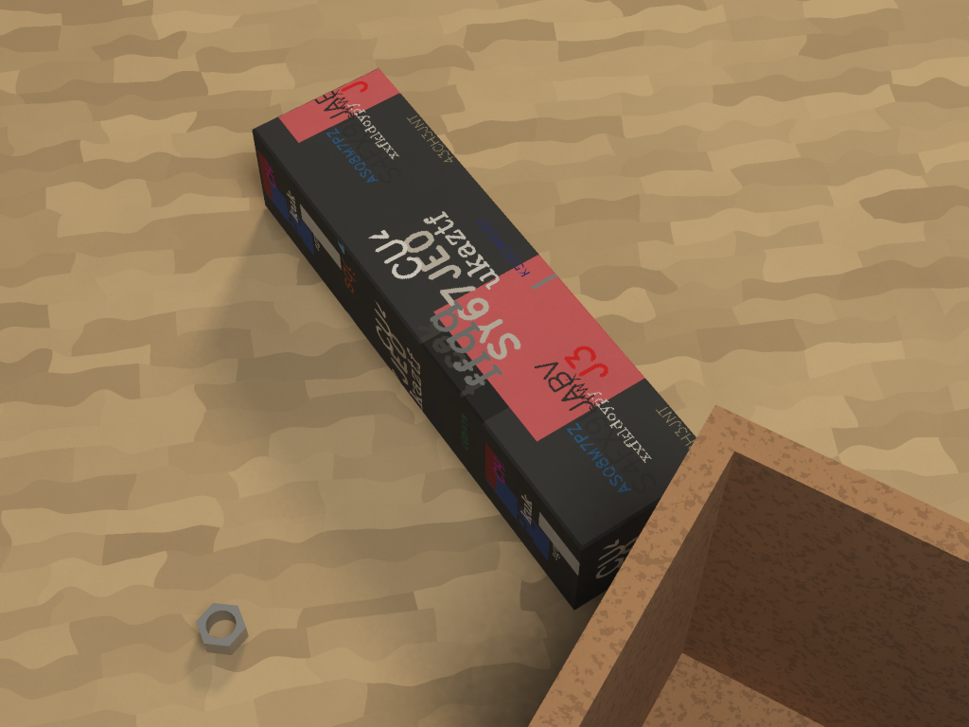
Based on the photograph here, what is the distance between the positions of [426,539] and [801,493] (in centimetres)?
15.4

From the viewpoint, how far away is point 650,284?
55.0 centimetres

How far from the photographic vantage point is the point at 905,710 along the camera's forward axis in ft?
1.412

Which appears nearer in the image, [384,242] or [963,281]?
[384,242]

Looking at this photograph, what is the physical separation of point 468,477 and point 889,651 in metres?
0.150

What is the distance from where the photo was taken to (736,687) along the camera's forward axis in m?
0.469

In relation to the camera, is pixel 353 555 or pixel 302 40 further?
pixel 302 40

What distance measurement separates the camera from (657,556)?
362mm

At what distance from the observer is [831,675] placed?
1.434 ft

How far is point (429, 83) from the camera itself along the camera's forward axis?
599 millimetres

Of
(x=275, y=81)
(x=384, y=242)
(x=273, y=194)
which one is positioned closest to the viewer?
(x=384, y=242)

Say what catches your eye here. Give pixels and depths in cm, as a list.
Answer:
- box (475, 328): 49.1 cm

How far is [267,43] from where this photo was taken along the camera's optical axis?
610mm

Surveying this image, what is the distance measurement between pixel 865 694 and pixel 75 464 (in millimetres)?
248

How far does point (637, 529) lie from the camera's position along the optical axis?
465mm

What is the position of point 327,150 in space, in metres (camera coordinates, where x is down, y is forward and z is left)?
(-0.069, 0.528, 0.050)

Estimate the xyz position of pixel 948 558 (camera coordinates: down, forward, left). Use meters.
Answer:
(0.043, 0.364, -0.103)

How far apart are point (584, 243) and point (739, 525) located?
17.9 cm
